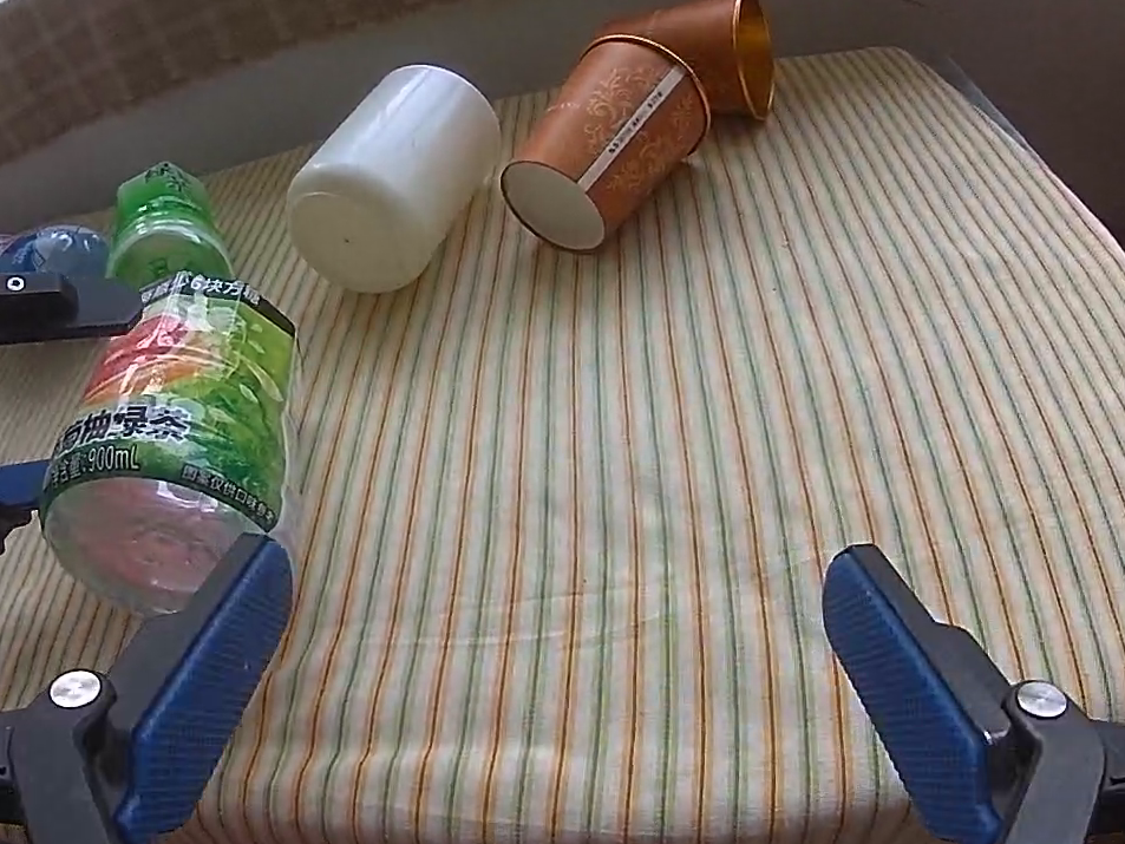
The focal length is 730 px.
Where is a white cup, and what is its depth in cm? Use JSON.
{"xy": [378, 197], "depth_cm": 28.6}
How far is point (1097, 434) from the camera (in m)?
0.195
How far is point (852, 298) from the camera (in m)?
0.266
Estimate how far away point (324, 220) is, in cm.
29.8
